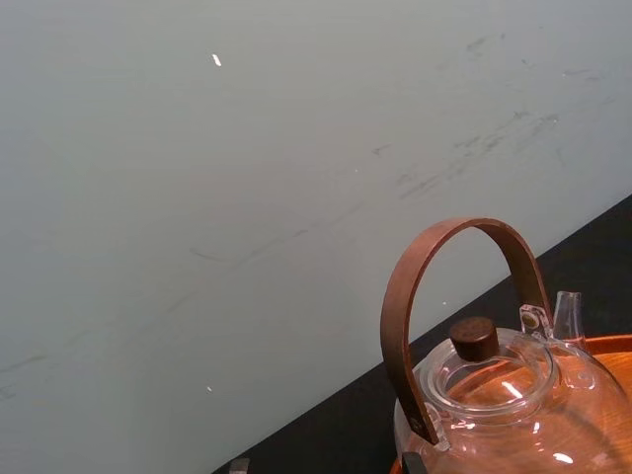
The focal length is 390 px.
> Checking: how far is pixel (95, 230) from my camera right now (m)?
0.354 meters
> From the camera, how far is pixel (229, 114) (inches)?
14.4 inches
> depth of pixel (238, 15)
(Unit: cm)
35.3 centimeters
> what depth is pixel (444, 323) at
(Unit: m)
0.445 meters
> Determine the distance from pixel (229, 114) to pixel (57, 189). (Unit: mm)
165 millimeters
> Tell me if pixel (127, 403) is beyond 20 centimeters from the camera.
yes
